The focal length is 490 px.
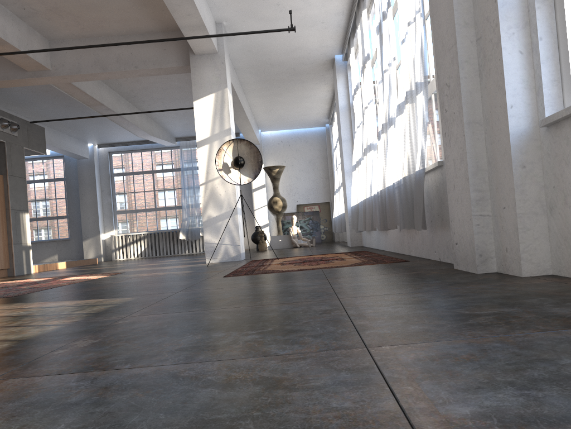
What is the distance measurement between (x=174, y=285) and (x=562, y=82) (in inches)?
129

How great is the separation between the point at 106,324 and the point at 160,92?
10316mm

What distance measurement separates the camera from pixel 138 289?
4.21m

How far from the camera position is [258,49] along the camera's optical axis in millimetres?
9529

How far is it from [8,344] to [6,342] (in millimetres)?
73

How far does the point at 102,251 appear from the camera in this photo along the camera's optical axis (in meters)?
16.8

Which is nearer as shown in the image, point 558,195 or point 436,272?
point 558,195

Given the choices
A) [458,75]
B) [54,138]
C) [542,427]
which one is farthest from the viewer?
[54,138]

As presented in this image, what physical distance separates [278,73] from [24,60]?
16.6 ft

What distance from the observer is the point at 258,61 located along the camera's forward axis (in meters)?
10.2

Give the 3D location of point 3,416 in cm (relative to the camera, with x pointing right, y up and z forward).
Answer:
(-67, -42, 110)

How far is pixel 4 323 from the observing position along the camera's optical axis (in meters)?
2.68

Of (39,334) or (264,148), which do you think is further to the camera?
(264,148)

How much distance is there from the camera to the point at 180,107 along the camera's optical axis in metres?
13.1

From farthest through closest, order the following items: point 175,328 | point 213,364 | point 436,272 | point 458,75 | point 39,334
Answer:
point 436,272 > point 458,75 > point 39,334 > point 175,328 > point 213,364

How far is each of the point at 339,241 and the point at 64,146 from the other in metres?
8.98

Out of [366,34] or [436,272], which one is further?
[366,34]

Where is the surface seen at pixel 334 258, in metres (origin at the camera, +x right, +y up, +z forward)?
(0.35, -0.42, 6.20)

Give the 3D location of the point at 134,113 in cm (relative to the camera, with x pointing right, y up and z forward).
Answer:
(-383, 249, 1101)

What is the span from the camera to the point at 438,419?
0.88 metres

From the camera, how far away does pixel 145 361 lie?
4.97 feet

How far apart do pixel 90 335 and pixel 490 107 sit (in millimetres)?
2563

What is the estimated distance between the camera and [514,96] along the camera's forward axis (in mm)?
2821
